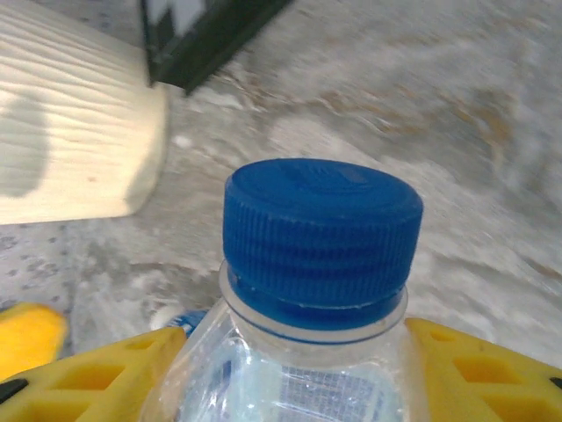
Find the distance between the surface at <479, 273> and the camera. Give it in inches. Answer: 6.8
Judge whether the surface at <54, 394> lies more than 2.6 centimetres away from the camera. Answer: Yep
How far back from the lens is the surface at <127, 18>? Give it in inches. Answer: 18.6
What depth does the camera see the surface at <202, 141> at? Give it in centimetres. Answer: 34.3
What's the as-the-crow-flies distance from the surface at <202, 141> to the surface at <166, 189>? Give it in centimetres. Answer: 8.4
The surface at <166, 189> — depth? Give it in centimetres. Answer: 39.1
